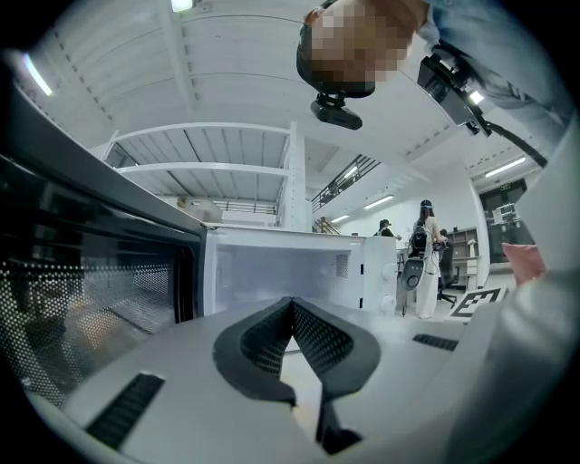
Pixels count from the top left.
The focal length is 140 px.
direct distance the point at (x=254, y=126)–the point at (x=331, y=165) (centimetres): 336.9
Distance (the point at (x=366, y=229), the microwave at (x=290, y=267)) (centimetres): 472.8
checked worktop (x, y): Checked worktop not found.
